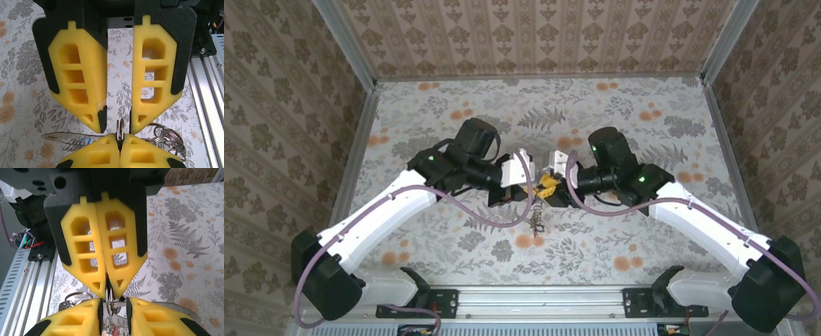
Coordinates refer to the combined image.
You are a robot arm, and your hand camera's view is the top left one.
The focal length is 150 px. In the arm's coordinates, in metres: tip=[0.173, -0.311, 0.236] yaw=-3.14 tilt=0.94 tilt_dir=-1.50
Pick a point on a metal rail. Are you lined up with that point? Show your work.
Metal rail: at (220, 110)
Spot straight below the gripper: (131, 157)
Gap right in the picture ≈ 0.192 m
Gap up in the picture ≈ 0.088 m
Picture right, in the arm's axes = (cos(yaw), sin(yaw)) = (cos(-3.14), sin(-3.14)) = (-1.000, -0.002)
Picture up, in the arm's axes = (-sin(yaw), cos(yaw)) = (0.002, -1.000)
Move = gap right · picture right + gap up · picture up = 0.192 · (-1.000, -0.002) + 0.088 · (0.002, -1.000) = (-0.192, -0.088) m
New position = tip + move = (0.173, -0.311) + (-0.192, -0.088) = (-0.019, -0.399) m
Length of the move = √((-0.192)² + (-0.088)²) = 0.211 m
Lined up (within 0.02 m)? 0.211 ≥ 0.02, so no
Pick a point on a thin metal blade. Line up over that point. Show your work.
Thin metal blade: at (65, 135)
Spot straight below the gripper: (131, 157)
Gap right in the picture ≈ -0.135 m
Gap up in the picture ≈ 0.043 m
Picture right, in the arm's axes = (cos(yaw), sin(yaw)) = (cos(-3.14), sin(-3.14)) = (-1.000, -0.002)
Picture up, in the arm's axes = (-sin(yaw), cos(yaw)) = (0.002, -1.000)
Move = gap right · picture right + gap up · picture up = -0.135 · (-1.000, -0.002) + 0.043 · (0.002, -1.000) = (0.135, -0.043) m
New position = tip + move = (0.173, -0.311) + (0.135, -0.043) = (0.308, -0.354) m
Length of the move = √(0.135² + (-0.043)²) = 0.142 m
Lined up already (within 0.02 m)? 0.142 ≥ 0.02, so no
